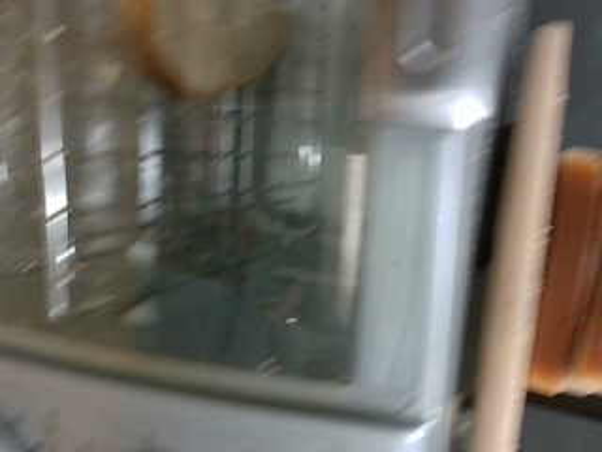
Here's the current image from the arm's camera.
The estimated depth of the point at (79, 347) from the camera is 17.7 centimeters.
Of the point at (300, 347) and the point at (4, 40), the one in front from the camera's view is the point at (300, 347).
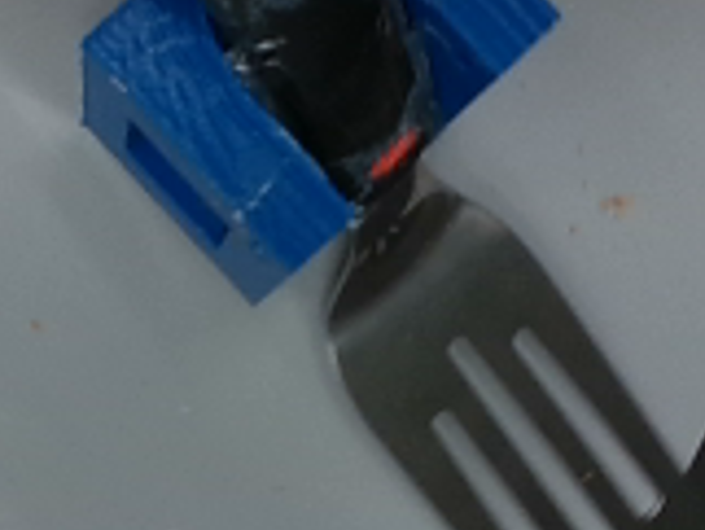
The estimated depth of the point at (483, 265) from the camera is 23.1 centimeters.
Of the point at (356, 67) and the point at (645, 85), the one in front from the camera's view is the point at (356, 67).
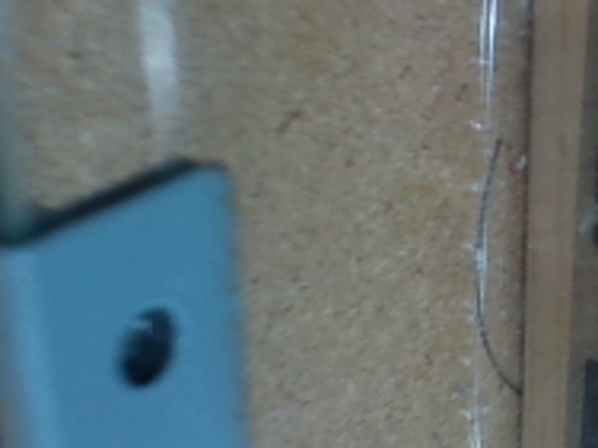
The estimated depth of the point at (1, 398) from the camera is 7.5 centimeters.
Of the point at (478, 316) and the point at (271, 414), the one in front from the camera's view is the point at (271, 414).
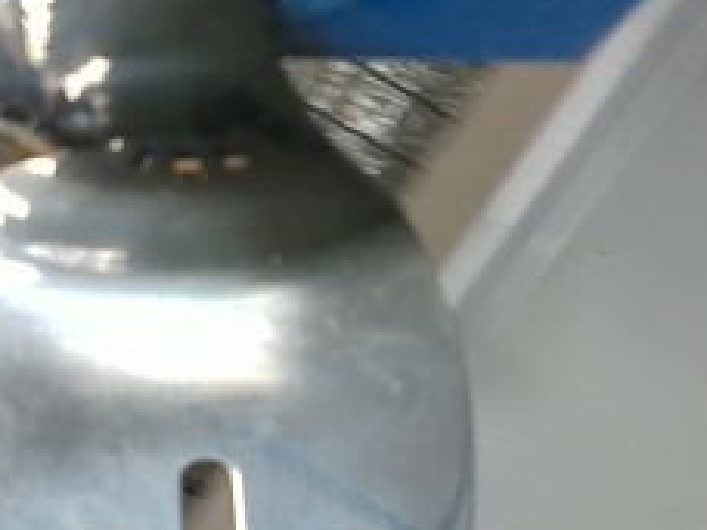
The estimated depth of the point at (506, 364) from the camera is 18.0 centimeters.
